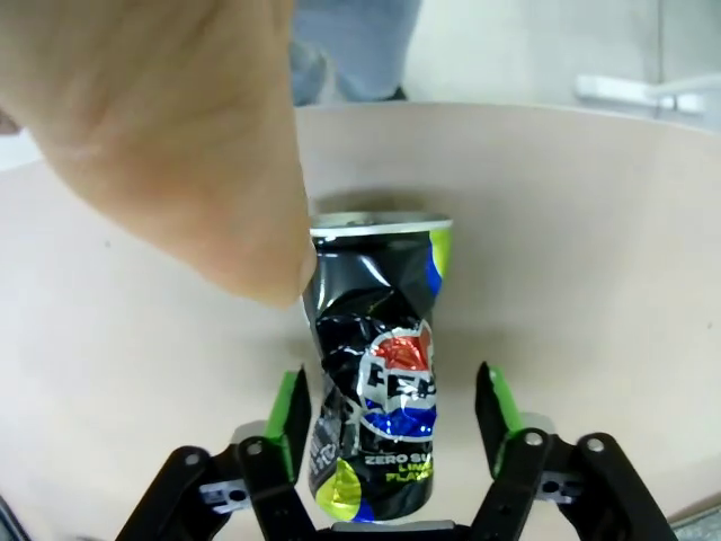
depth of the spot at 363,346: 11.8cm
the spot at 700,372 / the dented dark blue soda can at pixel 379,383 distance: 18.1cm
further back: the dented dark blue soda can at pixel 379,383 or the spot at 446,205: the spot at 446,205
the spot at 700,372 camera range: 16.2cm
the spot at 62,440 z-depth: 19.7cm
